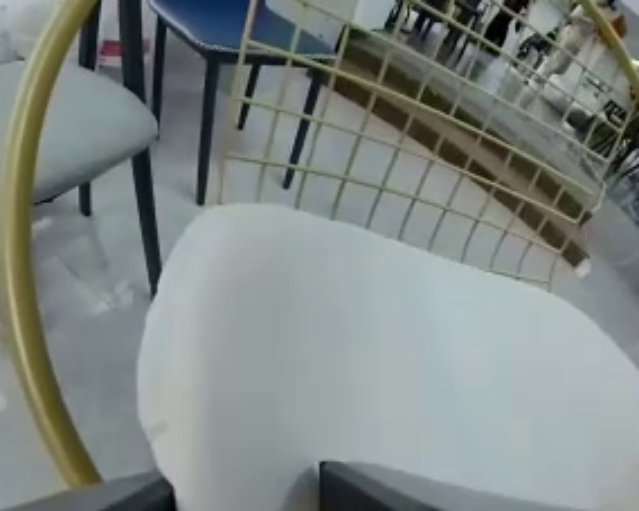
Of point (41, 494) and point (266, 91), the one farther from the camera is point (266, 91).
A string stretched from point (41, 494) to point (302, 131) would measure 1.021 meters.
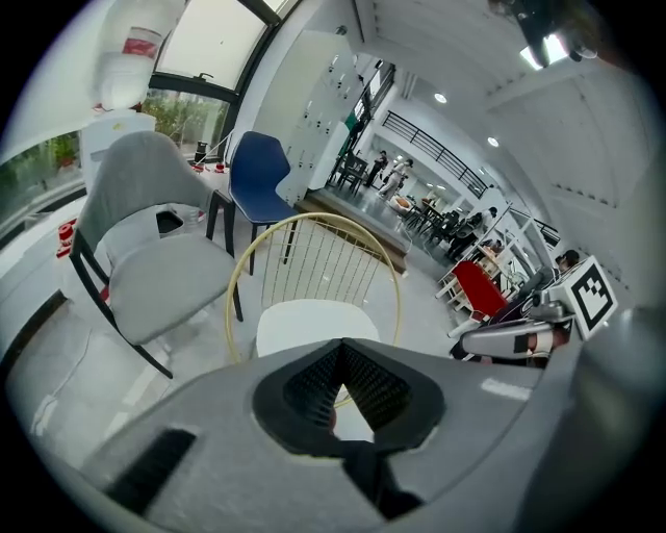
Of point (428, 232) and the blue chair at (261, 178), the one farther from the camera is point (428, 232).
A string stretched from point (251, 263) to the cushion at (313, 322) would measure 0.705 meters.
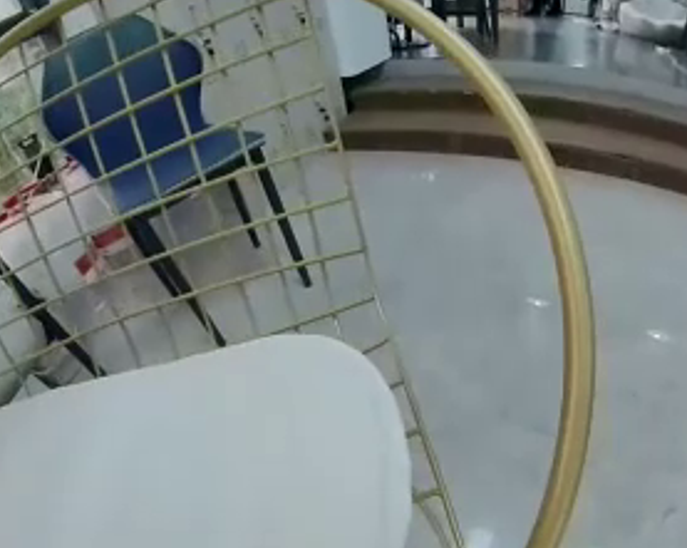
Of point (306, 231) and point (618, 286), the one farther from the camera is point (306, 231).
A string stretched from point (355, 266) to point (306, 231) would measure 0.306 meters.
